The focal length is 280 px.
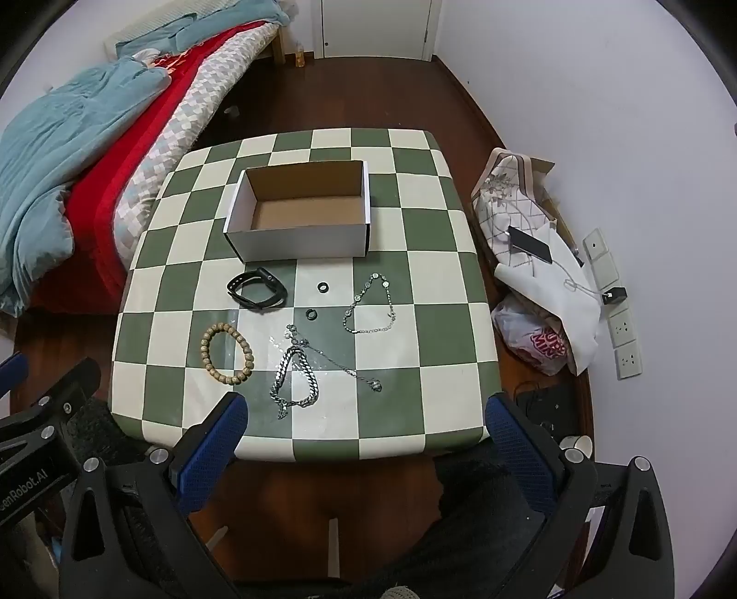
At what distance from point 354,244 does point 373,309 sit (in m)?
0.087

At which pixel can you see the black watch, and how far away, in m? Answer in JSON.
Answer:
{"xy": [258, 288], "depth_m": 0.363}

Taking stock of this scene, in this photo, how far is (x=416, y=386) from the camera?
328mm

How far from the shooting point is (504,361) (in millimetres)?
796

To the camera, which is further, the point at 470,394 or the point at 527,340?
the point at 527,340

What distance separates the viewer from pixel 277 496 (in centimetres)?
63.2

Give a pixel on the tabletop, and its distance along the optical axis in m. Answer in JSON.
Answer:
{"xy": [442, 286], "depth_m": 0.375}

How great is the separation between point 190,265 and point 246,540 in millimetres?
760

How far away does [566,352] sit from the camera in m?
0.605

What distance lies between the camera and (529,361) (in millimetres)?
742

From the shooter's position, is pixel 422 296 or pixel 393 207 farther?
pixel 393 207

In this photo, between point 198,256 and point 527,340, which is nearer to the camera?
point 198,256

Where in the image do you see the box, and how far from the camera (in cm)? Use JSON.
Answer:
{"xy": [300, 240], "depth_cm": 33.8}

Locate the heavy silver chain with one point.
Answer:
(295, 378)

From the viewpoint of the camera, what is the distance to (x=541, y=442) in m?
0.070

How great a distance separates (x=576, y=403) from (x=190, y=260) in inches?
43.58

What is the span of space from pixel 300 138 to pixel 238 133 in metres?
1.036

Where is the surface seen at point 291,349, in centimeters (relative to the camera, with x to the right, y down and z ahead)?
(-9.2, 4.4, 33.6)

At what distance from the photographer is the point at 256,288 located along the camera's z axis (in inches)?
14.31

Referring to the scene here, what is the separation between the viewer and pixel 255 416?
30.6 centimetres

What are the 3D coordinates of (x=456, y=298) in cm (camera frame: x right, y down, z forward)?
(12.1, -2.0, 37.0)

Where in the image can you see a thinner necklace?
[371, 307]
